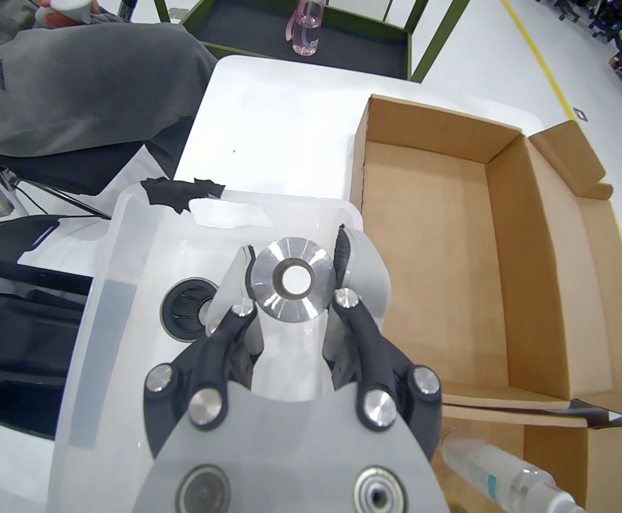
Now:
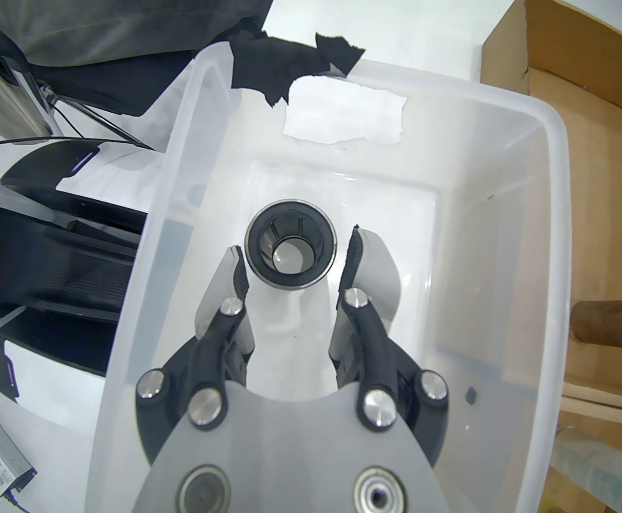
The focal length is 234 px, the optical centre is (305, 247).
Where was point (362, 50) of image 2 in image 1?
[223, 186]
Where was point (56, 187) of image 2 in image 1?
[17, 261]
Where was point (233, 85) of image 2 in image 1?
[151, 203]
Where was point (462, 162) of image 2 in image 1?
[324, 233]
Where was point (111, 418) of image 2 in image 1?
[64, 440]
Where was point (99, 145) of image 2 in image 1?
[59, 220]
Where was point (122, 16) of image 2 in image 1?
[77, 119]
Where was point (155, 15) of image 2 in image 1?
[107, 118]
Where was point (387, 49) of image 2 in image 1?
[284, 146]
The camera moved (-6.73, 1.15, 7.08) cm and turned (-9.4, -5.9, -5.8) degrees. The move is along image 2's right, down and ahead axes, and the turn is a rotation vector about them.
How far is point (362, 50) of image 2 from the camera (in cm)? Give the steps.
Same point in image 1: (223, 186)
Lens distortion: too large to triangulate
Depth by eye ≈ 10.8 cm
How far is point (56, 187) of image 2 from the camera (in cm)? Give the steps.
Same point in image 1: (17, 261)
Lens distortion: too large to triangulate
Depth by eye ≈ 43.2 cm
